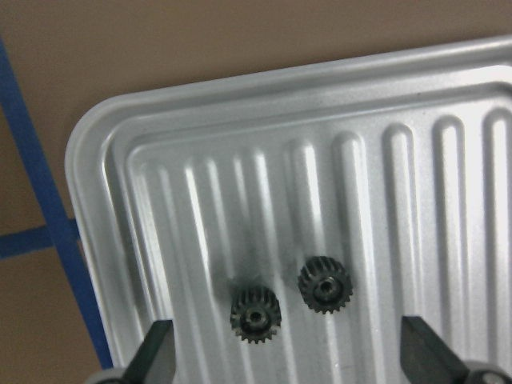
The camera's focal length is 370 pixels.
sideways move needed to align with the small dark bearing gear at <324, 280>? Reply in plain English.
Approximately 16 millimetres right.
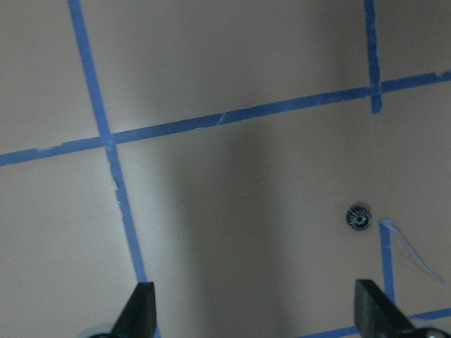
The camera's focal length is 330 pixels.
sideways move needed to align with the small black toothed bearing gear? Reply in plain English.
Approximately 113 millimetres right.
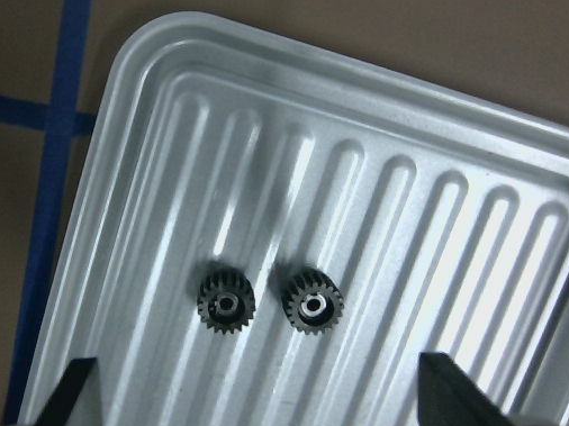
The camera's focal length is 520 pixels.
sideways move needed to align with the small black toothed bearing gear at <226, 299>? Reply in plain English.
Approximately 8 millimetres left.
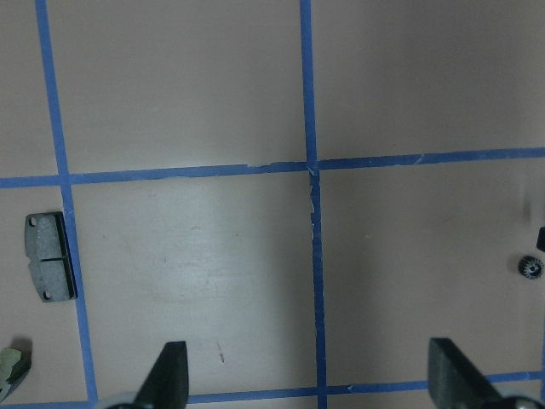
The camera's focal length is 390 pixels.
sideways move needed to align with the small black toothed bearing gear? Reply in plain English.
Approximately 244 millimetres right.
